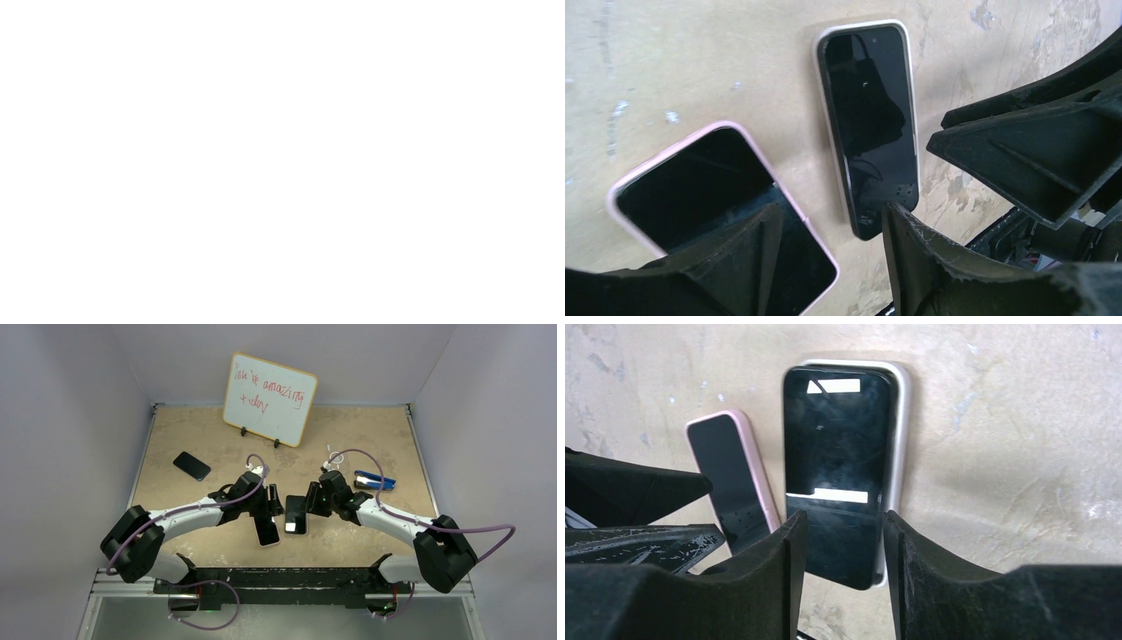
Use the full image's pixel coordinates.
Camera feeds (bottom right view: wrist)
(1) does the gripper need to shift left to line up with the pale case at x=900, y=443
Solution: No.
(2) From the fingertips, how far forward (along the gripper axis) is the black phone at x=836, y=455 (centimeters)? Tell me briefly.
Solution: Still 4.2 centimeters.
(3) How far ahead of the fingertips, along the gripper's axis, is the pale case at x=900, y=443 (centimeters)? Tell me briefly.
Solution: Still 4.0 centimeters.
